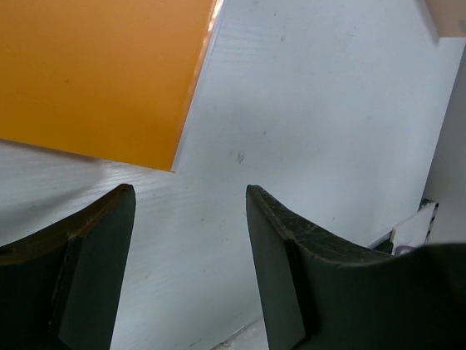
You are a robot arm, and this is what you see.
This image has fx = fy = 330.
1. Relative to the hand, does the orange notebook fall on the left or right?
left
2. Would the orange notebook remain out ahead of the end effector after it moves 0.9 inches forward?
yes
